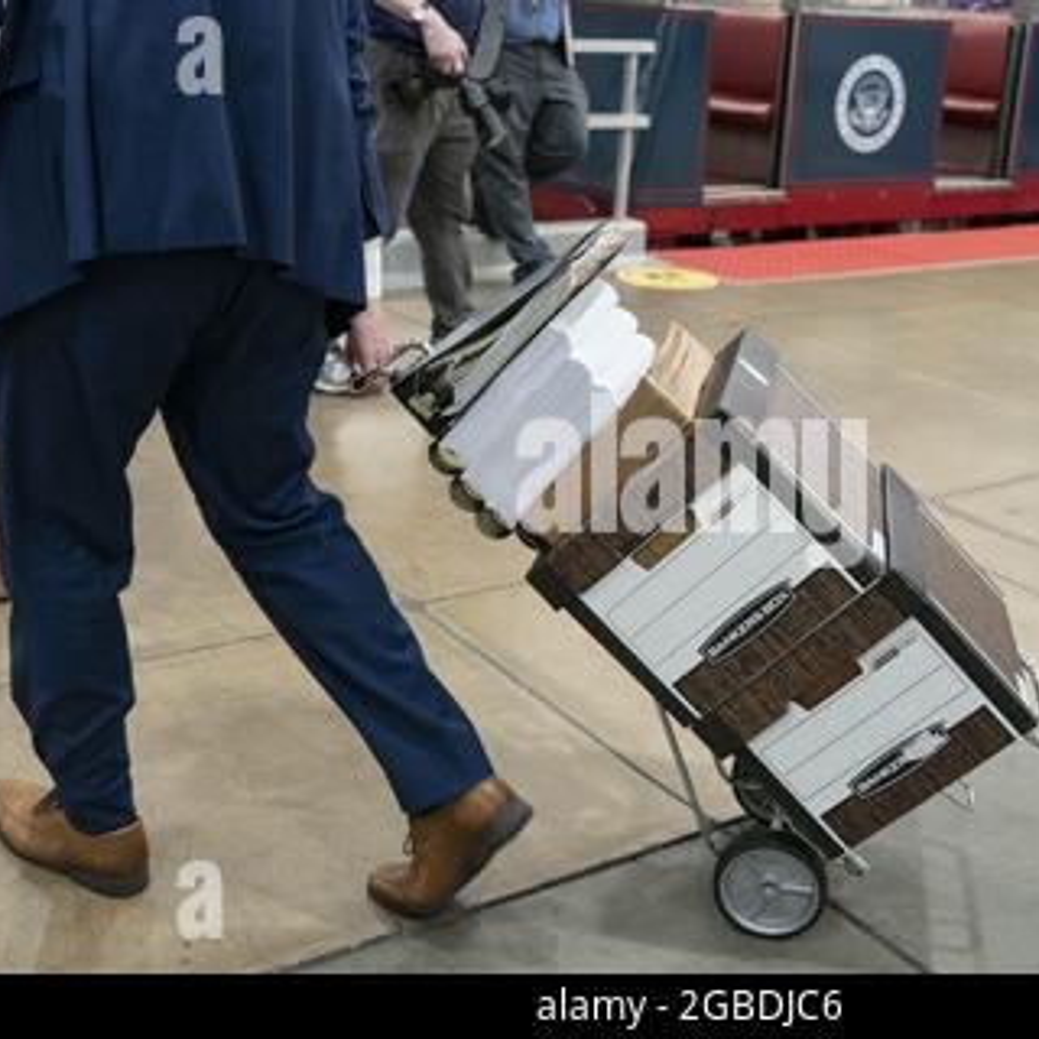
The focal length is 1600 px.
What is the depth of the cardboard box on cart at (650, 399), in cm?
232.0
